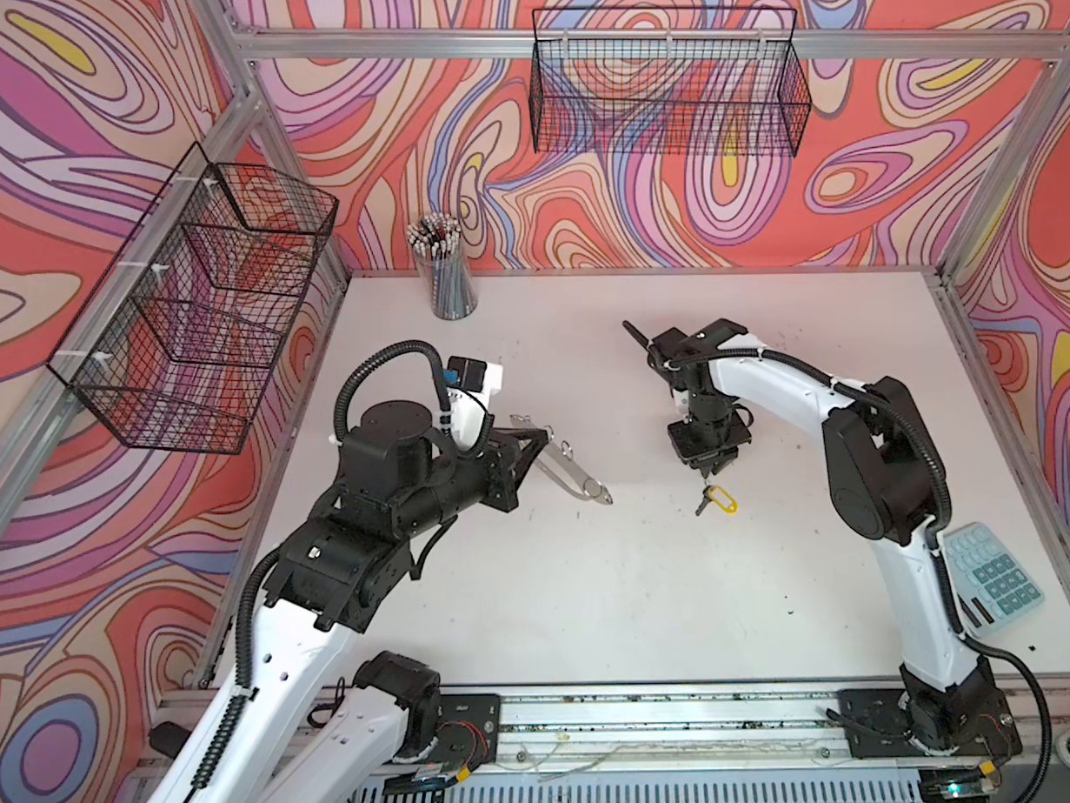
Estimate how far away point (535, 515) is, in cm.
92.1
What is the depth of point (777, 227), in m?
1.213
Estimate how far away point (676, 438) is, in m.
0.876
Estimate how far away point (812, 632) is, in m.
0.830
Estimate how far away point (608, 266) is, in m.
1.279
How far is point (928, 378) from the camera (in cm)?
109.1
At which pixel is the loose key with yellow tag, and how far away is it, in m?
(715, 496), 0.945 m
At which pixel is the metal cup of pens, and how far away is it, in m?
(435, 241), 1.040 m
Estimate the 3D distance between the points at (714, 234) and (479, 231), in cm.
45.1
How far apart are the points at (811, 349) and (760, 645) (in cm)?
50.8
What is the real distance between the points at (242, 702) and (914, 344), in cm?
108.3
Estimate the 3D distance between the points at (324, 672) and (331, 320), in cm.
86.2
